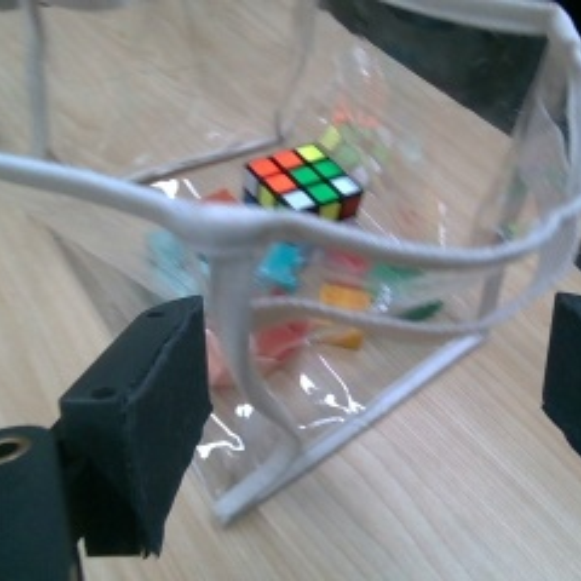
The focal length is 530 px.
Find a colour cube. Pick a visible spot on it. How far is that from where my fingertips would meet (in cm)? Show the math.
Where the fingertips would meet: at (375, 331), depth ≈ 11.2 cm
Colour cube: at (296, 180), depth ≈ 32.9 cm
Forward = object depth - fingertip depth = 32.9 - 11.2 = 21.7 cm
Right of the fingertips ≈ -3.1 cm
Down from the fingertips ≈ -7.8 cm
Distance = √(forward² + right² + down²) = √(21.7² + (-3.1)² + (-7.8)²) = 23.3 cm
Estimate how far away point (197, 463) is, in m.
0.261
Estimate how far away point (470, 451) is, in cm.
29.2
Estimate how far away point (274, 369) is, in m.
0.304
